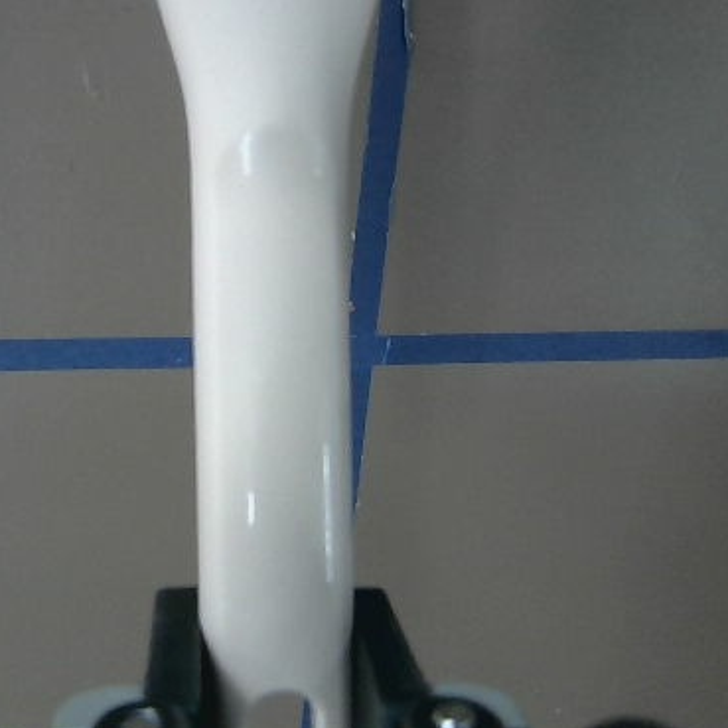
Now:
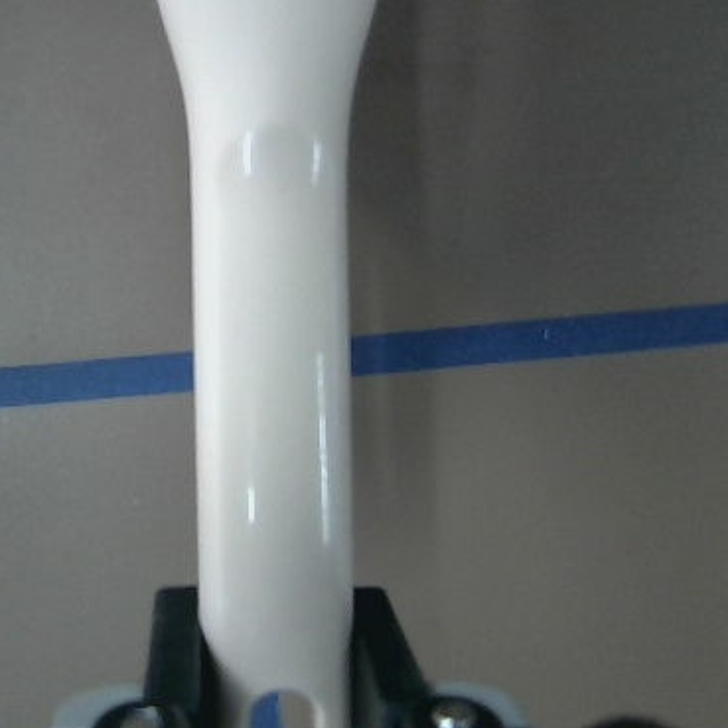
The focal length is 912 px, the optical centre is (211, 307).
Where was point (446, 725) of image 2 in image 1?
on the gripper
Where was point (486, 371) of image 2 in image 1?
out of view
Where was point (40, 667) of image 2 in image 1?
out of view
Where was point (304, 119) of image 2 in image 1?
moved
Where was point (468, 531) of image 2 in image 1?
out of view
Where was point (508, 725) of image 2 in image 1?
on the gripper
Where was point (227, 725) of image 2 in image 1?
moved
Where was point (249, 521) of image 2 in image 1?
moved
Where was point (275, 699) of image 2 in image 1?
moved
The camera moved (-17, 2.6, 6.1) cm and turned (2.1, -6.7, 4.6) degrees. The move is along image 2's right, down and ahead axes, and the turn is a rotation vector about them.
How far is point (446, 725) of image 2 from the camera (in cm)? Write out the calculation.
In image 1: it moves with the camera, so can't triangulate
Estimated depth ≈ 11.1 cm
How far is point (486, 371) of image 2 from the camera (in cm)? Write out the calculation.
In image 1: out of view, so can't triangulate
Estimated depth ≈ 21.1 cm
